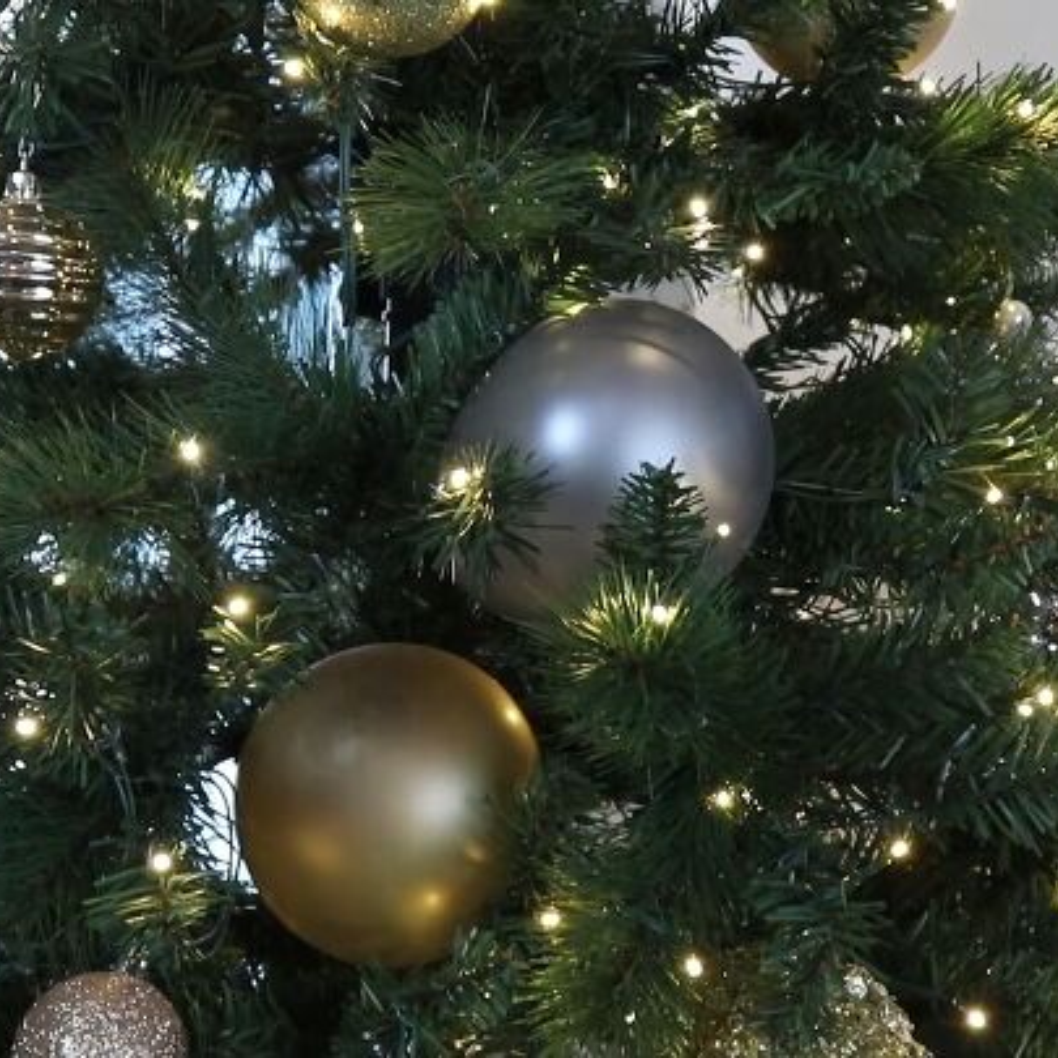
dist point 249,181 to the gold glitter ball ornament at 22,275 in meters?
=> ~0.18m
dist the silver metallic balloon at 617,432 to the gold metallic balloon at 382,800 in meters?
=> ~0.19m
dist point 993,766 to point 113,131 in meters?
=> ~0.51m
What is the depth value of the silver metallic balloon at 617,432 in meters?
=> ~1.20m
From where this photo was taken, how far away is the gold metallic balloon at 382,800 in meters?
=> ~1.18m
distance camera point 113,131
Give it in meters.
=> ~1.32m
